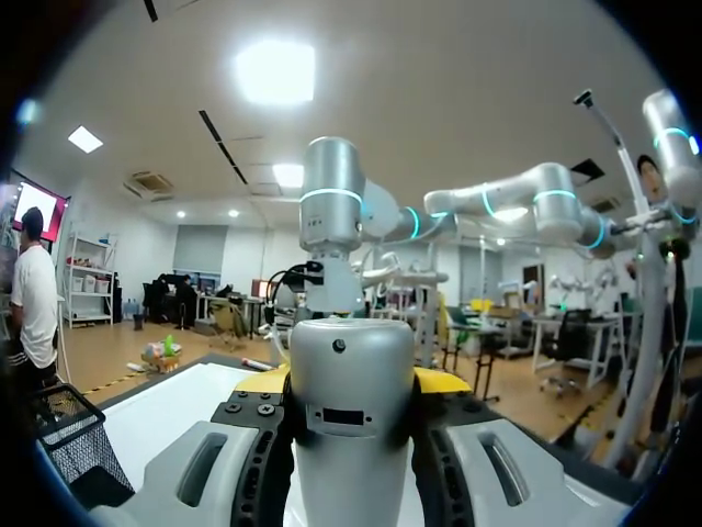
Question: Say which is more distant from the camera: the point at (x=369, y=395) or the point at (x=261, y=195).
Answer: The point at (x=261, y=195).

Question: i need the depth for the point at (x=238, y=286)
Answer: 4.63 meters.

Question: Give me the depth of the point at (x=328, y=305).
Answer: 0.31 meters.

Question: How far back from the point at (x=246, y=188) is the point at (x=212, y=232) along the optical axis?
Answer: 1.23 meters.

